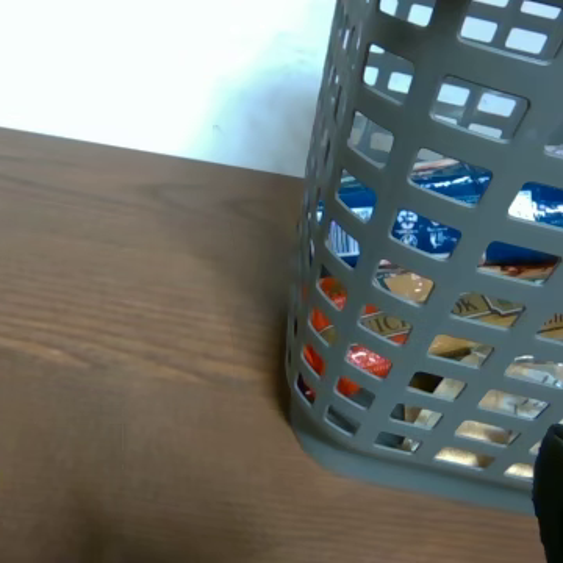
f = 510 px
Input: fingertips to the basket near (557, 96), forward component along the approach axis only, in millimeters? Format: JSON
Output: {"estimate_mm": 79}
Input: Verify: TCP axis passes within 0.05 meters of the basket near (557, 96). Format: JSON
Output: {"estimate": false}
